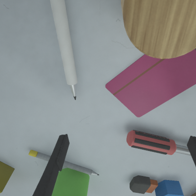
How distant is the nut at 169,191 from the surface at 160,85, in cm?
Answer: 17.2 centimeters.
Please determine whether the nut at 169,191 is closer to the camera than the card at 159,79. Reply YES or NO.
Answer: NO.
In this image, is the plug at 143,184 over 40 centimeters away from the camera? Reply YES or NO.
Answer: NO.
Guess how far the pen at 63,35 is from the lens. (in cm)
Answer: 12.1 centimeters.
